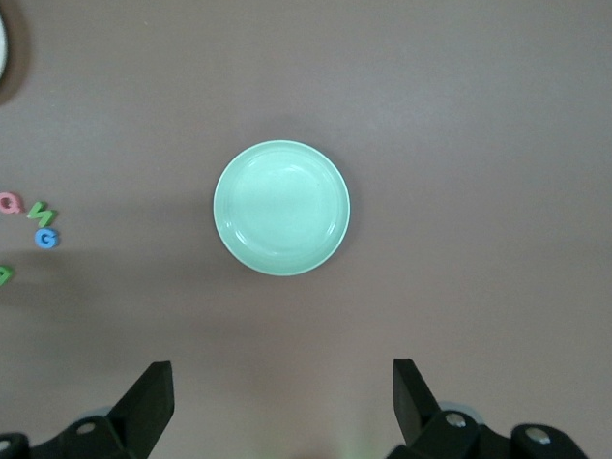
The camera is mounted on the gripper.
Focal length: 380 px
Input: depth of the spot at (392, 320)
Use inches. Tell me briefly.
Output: The z-distance from the camera to the spot at (392, 320) is 23.6 in.
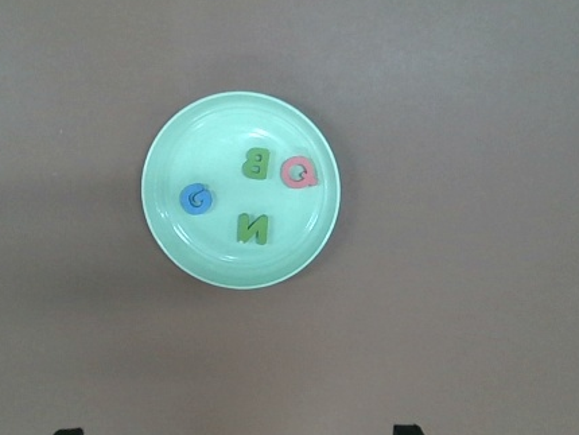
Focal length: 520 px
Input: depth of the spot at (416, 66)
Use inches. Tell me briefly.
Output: The z-distance from the camera to the spot at (416, 66) is 20.5 in.
